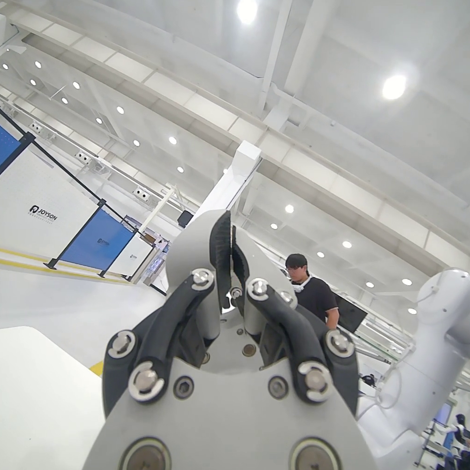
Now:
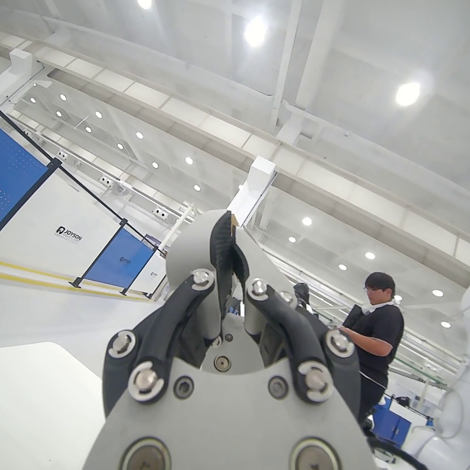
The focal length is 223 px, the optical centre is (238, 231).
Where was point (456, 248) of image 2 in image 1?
[426, 240]
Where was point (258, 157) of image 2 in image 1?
[244, 142]
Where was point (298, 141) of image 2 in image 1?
[285, 128]
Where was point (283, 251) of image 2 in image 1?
[265, 237]
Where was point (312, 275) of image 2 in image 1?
hidden
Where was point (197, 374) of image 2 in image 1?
on the gripper
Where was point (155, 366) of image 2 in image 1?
on the gripper
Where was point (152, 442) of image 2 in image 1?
on the gripper
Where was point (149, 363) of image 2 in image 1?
on the gripper
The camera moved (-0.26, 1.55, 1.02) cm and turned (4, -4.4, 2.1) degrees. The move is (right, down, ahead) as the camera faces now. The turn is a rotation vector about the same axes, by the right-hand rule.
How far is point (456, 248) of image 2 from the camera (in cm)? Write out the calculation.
In image 1: (426, 240)
Lens distortion: too large to triangulate
Estimated depth: about 392.2 cm
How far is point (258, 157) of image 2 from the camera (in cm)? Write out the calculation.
In image 1: (244, 142)
Lens distortion: small
With the camera's turn undone = (244, 142) rotated by (-4, 4.4, -2.1) degrees = (258, 159)
Parallax in y = 159 - 157 = 2 px, too small to triangulate
Estimated depth: about 436.7 cm
